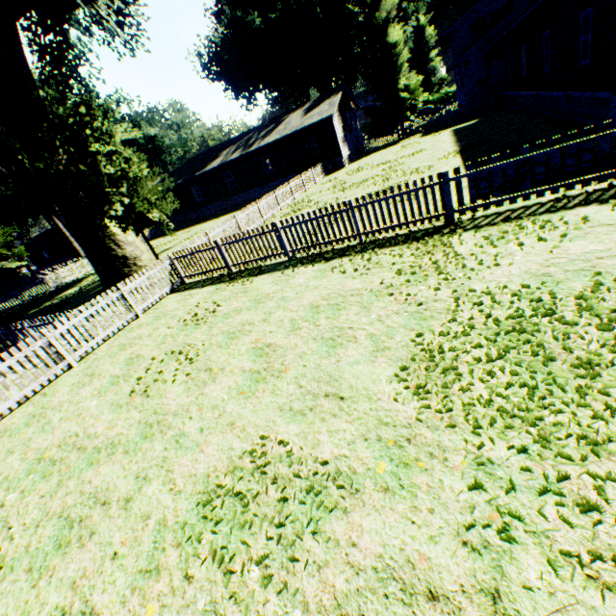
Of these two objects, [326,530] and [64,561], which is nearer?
[326,530]

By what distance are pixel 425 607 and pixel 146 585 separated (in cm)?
255

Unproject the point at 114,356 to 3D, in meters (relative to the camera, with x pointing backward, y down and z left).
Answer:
(-8.38, 1.32, 5.28)

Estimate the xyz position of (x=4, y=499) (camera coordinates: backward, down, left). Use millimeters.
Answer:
(-4809, 2983, 4741)

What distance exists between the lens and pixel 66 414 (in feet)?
21.3

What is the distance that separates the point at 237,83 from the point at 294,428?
4269cm

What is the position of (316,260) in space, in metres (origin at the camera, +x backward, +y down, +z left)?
(-9.30, -1.44, -0.25)

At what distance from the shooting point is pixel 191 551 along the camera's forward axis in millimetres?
3064

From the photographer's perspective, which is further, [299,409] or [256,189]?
[256,189]

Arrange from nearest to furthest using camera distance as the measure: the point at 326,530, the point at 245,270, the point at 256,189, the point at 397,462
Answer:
the point at 326,530 < the point at 397,462 < the point at 245,270 < the point at 256,189

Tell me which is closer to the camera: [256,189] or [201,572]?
[201,572]

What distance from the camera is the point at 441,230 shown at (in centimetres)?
770

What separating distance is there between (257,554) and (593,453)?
2.99 metres

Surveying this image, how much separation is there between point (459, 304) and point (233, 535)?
4.31 meters

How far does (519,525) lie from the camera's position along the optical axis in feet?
7.72

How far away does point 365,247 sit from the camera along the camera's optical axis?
8633mm

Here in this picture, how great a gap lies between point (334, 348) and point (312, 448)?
184 centimetres

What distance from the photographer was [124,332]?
9867 millimetres

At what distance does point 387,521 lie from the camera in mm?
2688

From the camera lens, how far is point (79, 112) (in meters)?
12.1

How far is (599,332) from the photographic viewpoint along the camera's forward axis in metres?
3.58

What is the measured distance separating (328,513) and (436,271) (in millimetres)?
4801

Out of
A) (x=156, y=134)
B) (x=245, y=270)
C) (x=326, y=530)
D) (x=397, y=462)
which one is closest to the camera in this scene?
(x=326, y=530)
